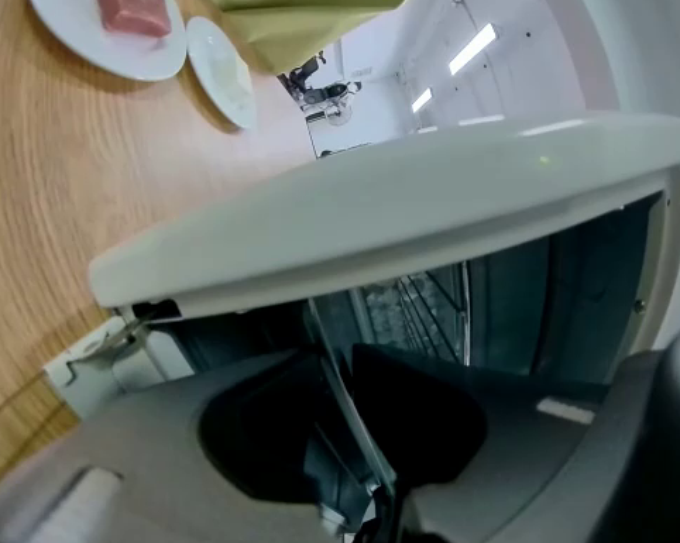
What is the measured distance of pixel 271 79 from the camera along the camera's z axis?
368 mm

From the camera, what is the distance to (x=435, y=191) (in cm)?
3.3

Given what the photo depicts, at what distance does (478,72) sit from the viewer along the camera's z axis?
2.043 metres

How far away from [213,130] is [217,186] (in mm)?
63

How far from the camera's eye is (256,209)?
3.7 cm

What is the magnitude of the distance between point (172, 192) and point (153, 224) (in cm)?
3.1

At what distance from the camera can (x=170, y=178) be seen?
112 millimetres

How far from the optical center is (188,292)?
47 millimetres

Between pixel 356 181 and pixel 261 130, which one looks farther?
pixel 261 130

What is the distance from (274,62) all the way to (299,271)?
0.572 metres

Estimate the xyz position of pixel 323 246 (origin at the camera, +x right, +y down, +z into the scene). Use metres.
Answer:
(-0.003, -0.005, 0.038)

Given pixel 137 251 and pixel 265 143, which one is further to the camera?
pixel 265 143

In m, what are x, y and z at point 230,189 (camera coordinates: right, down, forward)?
(-0.107, -0.078, 0.183)

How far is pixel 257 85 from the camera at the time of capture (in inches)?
11.04

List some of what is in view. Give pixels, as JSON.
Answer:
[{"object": "baking tray", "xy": [346, 401]}, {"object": "wire rack", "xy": [429, 303]}]

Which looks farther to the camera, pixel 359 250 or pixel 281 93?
pixel 281 93

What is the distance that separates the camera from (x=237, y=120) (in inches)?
7.65

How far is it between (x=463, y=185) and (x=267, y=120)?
0.403m
